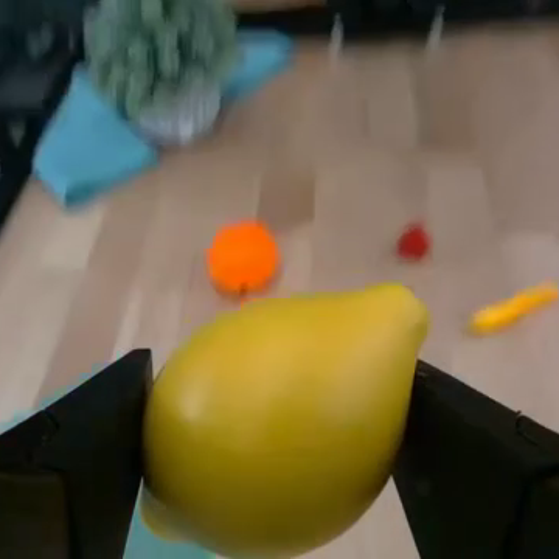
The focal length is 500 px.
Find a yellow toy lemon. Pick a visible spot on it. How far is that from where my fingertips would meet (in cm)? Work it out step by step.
Where the fingertips would meet: at (267, 372), depth ≈ 11.0 cm
Yellow toy lemon: at (280, 401), depth ≈ 7.4 cm
Forward = object depth - fingertip depth = 7.4 - 11.0 = -3.6 cm
Right of the fingertips ≈ -0.1 cm
Down from the fingertips ≈ -0.2 cm
Total distance = √(forward² + right² + down²) = √((-3.6)² + (-0.1)² + (-0.2)²) = 3.6 cm
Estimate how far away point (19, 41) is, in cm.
261.7
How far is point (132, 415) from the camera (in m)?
0.08
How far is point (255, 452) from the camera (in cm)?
7.3
